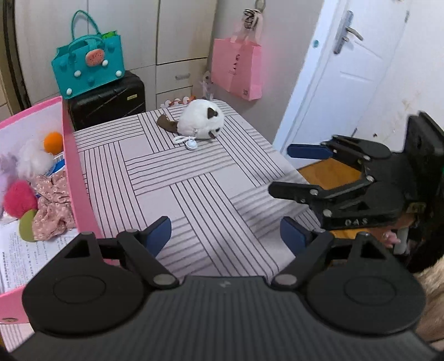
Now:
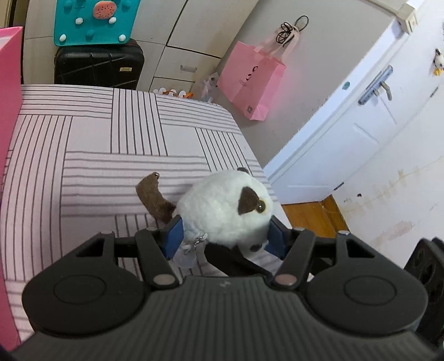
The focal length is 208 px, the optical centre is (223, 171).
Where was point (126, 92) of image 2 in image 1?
[146, 113]
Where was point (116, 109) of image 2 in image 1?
[145, 126]
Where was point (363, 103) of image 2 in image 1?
[339, 52]
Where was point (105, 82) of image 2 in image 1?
[119, 113]
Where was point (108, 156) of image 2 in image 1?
[153, 155]
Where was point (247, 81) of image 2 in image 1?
[236, 70]
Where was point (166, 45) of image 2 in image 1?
[156, 64]
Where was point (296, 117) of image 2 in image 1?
[285, 84]
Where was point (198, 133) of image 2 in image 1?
hidden
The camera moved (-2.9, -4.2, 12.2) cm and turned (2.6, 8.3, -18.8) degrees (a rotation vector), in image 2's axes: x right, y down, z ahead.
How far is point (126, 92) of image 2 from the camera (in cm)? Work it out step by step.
In image 1: (146, 113)
Lens distortion: too large to triangulate
Estimated depth ≈ 28.5 cm
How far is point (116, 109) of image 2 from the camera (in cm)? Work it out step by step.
In image 1: (145, 126)
Lens distortion: too large to triangulate
Estimated depth ≈ 25.3 cm
